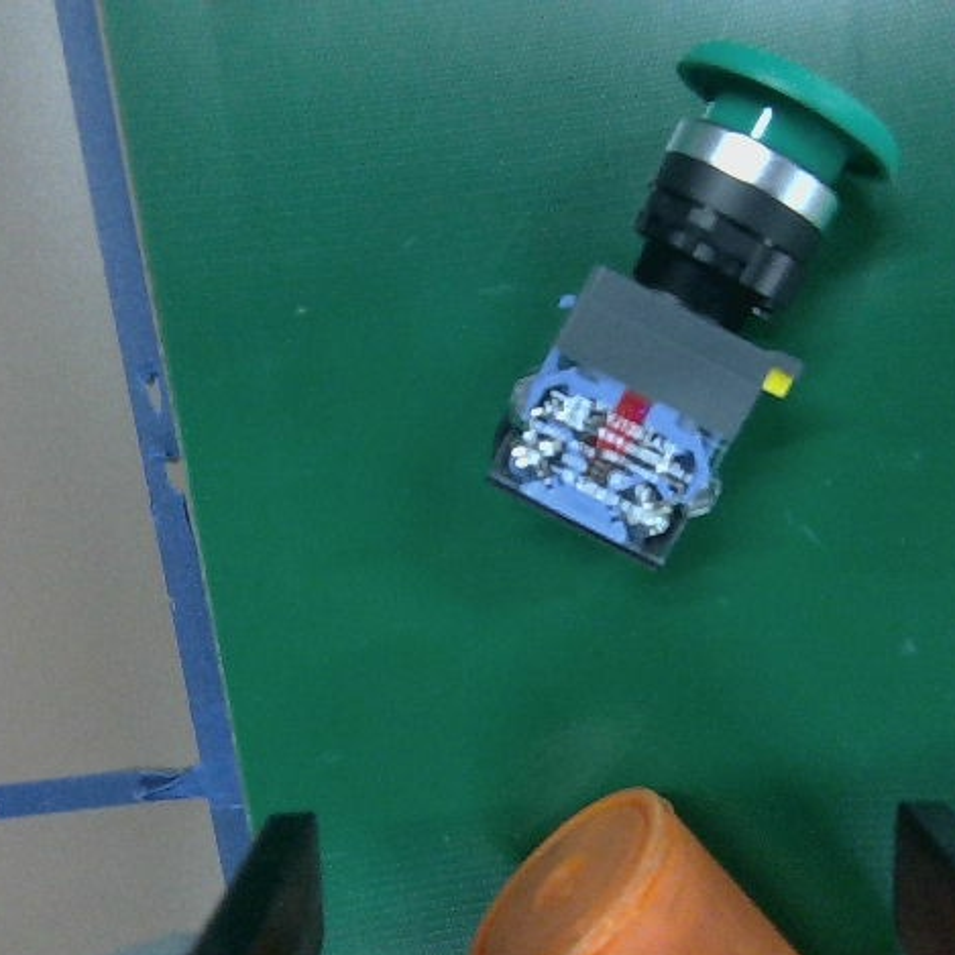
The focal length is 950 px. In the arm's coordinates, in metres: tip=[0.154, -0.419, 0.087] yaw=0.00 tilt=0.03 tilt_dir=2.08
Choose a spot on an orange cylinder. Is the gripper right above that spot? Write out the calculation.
Orange cylinder: pixel (638, 896)
Going straight down, the gripper lands at: (596, 787)
Error right in the picture ≈ 0.005 m
Error up in the picture ≈ -0.007 m
Picture right, in the arm's axes = (cos(yaw), sin(yaw)) = (cos(0.00), sin(0.00)) = (1.000, 0.000)
Picture up, in the arm's axes = (-sin(yaw), cos(yaw)) = (0.000, 1.000)
Move = error right × picture right + error up × picture up = 0.005 × (1.000, 0.000) + (-0.007) × (0.000, 1.000) = (0.005, -0.007) m
Target = tip + move = (0.154, -0.419) + (0.005, -0.007) = (0.159, -0.426) m
Length of the move = √(0.005² + (-0.007)²) = 0.009 m
Lined up (within 0.02 m)? 0.009 < 0.02, so yes
